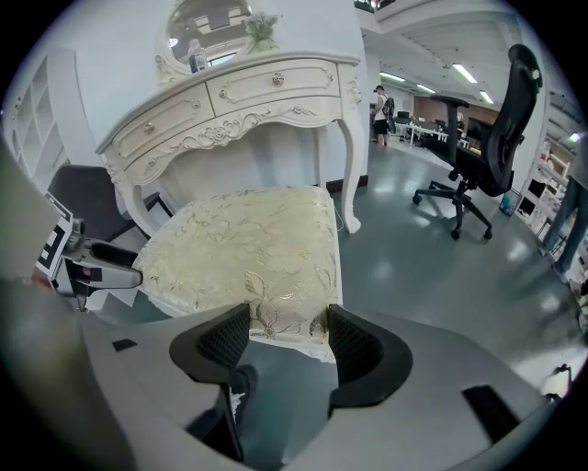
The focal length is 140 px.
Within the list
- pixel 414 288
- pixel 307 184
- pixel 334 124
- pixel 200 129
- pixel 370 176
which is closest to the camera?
pixel 200 129

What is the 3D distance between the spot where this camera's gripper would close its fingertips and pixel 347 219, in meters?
0.637

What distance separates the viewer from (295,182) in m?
0.935

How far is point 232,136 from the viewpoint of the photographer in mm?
349

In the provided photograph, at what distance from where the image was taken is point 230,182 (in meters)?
0.820

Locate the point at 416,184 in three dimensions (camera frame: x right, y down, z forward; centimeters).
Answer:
(117.0, -49.1, 100.2)

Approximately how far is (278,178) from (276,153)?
0.558 ft

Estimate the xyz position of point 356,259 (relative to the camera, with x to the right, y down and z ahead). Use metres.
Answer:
(0.288, 0.106, 0.592)

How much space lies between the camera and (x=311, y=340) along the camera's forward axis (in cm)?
9.3

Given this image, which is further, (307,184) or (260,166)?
(307,184)

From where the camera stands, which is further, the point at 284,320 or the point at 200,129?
the point at 200,129

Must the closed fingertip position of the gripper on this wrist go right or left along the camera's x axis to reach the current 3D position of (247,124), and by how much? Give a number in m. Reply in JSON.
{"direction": "left", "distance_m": 0.127}

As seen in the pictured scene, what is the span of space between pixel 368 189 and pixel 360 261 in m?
0.716

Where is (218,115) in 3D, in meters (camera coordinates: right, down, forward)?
(-0.219, -0.357, 0.302)

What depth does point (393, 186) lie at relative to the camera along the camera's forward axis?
3.309 ft

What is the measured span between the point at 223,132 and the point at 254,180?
1.744ft

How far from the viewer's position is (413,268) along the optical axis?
19.58 inches

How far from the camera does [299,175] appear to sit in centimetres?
90.9

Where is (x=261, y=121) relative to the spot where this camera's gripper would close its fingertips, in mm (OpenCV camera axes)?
(-86, -395, 233)

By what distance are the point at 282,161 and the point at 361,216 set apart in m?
0.605

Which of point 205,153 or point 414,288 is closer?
point 414,288

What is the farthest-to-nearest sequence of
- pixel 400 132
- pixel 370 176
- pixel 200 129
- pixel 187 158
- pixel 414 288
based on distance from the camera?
1. pixel 400 132
2. pixel 370 176
3. pixel 187 158
4. pixel 414 288
5. pixel 200 129

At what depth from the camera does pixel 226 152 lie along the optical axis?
697 mm

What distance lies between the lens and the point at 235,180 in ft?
2.706

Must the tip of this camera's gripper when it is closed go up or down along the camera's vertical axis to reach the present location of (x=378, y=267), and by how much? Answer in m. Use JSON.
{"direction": "down", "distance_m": 0.082}

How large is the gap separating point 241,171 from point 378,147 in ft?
9.024

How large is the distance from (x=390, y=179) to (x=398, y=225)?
706 mm
